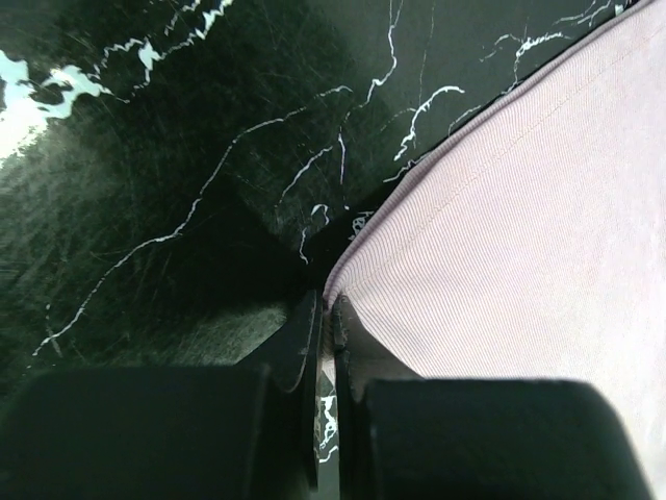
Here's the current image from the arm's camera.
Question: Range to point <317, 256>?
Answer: About 15.3 cm.

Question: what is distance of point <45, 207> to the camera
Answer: About 11.1 cm.

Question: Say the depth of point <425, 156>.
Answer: About 16.1 cm.

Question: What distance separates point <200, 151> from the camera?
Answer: About 12.5 cm.

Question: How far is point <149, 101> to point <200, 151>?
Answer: About 1.9 cm.

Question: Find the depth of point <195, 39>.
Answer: About 11.5 cm.

